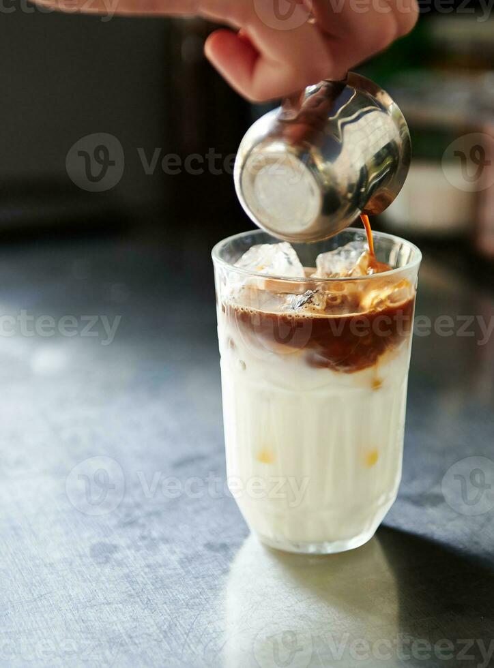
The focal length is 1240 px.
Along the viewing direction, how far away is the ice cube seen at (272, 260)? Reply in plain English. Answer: Roughly 20.1 inches from the viewpoint.
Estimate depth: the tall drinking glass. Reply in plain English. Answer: Roughly 19.2 inches.
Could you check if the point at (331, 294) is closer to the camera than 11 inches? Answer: No.
